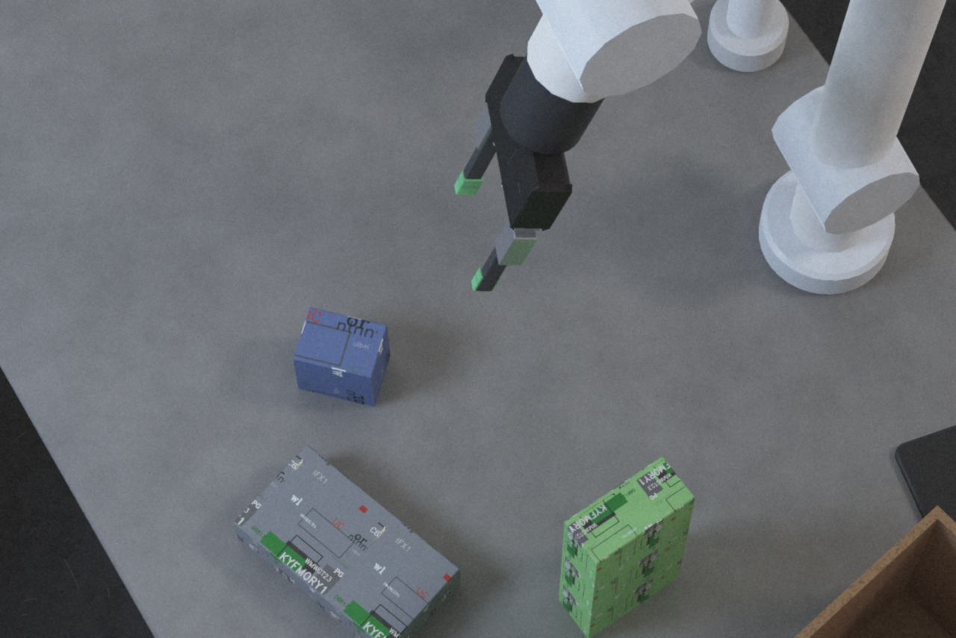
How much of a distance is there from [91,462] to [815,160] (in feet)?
2.069

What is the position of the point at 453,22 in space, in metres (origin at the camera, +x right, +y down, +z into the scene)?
(-0.021, -0.261, 2.207)

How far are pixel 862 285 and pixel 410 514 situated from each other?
42.7 centimetres

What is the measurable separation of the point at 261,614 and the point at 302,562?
6.0 centimetres

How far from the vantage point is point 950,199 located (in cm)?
287.3

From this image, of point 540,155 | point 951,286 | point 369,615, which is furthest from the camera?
point 951,286

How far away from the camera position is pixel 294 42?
2.199m

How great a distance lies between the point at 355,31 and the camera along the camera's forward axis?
220.4 cm

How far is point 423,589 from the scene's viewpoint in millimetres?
1951

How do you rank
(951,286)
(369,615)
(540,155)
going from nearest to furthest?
(540,155) → (369,615) → (951,286)

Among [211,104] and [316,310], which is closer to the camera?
[316,310]

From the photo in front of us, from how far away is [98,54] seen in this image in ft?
7.204

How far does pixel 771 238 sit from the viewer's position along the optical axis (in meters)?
2.079

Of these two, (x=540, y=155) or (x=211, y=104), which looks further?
(x=211, y=104)

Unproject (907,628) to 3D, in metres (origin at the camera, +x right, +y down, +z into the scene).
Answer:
(0.338, 0.243, 1.972)

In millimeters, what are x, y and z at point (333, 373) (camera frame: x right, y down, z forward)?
(-116, 44, 2012)

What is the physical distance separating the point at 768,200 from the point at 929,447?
0.245 meters

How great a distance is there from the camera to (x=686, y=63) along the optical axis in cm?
218.8

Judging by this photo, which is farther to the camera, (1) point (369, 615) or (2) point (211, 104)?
(2) point (211, 104)

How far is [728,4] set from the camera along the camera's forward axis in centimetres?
217.2

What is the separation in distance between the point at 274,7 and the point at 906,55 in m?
0.650

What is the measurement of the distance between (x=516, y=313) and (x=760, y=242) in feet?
0.704

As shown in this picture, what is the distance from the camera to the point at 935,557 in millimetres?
1886
